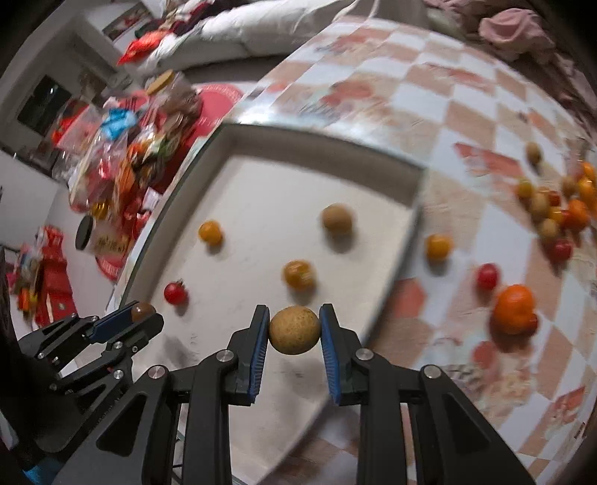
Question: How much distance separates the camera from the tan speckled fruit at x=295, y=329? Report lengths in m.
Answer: The depth is 0.101 metres.

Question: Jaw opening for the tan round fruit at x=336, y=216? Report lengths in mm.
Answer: 23 millimetres

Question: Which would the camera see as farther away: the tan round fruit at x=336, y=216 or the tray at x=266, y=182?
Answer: The tray, I'd say.

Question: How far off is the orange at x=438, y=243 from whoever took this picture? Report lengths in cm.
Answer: 13.9 centimetres from the camera.

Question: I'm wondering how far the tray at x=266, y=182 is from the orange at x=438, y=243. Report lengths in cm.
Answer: Straight line: 15.8 centimetres.

